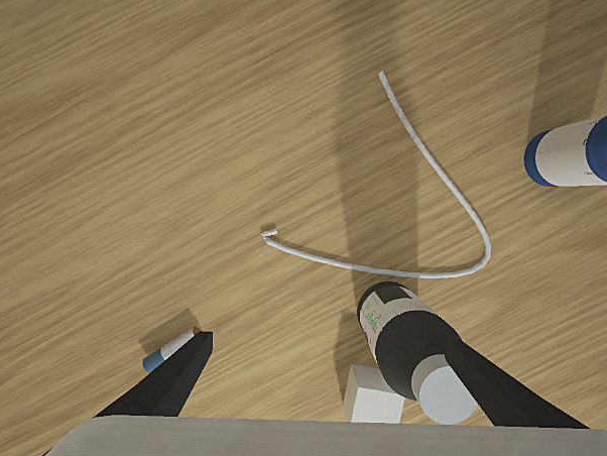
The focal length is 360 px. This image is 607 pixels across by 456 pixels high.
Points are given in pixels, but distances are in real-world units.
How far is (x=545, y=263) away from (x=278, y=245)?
228 millimetres

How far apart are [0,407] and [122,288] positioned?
0.488 feet

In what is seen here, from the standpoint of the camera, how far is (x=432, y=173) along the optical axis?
0.29m

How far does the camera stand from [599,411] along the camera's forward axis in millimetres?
313

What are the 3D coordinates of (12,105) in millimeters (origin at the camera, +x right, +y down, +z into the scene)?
(-233, -99, 288)

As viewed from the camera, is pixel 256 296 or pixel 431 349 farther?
pixel 256 296

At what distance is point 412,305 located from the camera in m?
0.24

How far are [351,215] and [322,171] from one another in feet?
0.14

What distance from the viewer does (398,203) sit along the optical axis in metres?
0.30

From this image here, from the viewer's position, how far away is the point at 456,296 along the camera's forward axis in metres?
0.30

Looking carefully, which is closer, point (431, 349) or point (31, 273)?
point (431, 349)

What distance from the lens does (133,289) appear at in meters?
0.30

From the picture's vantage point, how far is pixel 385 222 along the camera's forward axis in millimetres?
297

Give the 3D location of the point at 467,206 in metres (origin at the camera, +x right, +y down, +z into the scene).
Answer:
(0.136, -0.018, 0.292)

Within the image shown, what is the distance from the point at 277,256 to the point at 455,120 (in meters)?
0.18

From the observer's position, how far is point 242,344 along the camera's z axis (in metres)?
0.31
